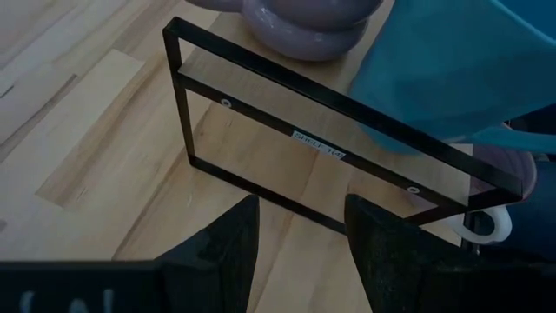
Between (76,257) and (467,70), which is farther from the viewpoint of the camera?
(76,257)

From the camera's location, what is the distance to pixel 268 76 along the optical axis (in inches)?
5.51

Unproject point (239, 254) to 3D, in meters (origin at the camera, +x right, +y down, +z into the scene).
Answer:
(-0.011, 0.025, 0.073)

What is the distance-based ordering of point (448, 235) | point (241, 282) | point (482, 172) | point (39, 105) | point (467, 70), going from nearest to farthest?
1. point (241, 282)
2. point (467, 70)
3. point (482, 172)
4. point (39, 105)
5. point (448, 235)

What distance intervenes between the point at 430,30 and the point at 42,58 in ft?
1.258

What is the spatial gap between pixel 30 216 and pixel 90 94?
135mm

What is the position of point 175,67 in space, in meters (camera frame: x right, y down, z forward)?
(-0.062, -0.054, 0.164)

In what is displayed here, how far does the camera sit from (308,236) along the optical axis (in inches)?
11.88

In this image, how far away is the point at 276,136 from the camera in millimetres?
332

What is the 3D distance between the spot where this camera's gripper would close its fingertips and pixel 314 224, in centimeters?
20.7

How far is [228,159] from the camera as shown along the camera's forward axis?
0.310 m

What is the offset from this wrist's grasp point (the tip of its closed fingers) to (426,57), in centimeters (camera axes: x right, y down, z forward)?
(5.1, -6.1, 0.7)

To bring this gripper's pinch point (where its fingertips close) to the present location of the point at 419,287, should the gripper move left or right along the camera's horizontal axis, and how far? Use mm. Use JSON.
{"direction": "right", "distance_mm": 20}

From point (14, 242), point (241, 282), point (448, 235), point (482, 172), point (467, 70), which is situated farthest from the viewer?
point (448, 235)

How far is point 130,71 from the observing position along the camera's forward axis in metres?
0.324

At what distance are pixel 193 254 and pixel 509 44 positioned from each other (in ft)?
0.379

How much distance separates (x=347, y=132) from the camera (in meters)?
0.173

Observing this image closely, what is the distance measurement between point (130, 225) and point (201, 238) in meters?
0.237

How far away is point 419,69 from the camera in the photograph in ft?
0.402

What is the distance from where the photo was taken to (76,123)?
0.290 m

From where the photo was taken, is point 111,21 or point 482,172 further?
point 111,21

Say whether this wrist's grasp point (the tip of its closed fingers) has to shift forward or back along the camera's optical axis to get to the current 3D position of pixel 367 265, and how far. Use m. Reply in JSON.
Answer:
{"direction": "back", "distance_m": 0.024}

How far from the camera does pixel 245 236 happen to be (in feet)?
0.260

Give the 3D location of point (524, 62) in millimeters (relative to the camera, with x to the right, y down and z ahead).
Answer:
(82, -33, 93)

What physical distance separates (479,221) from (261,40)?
0.284m

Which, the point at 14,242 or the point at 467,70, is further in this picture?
the point at 14,242
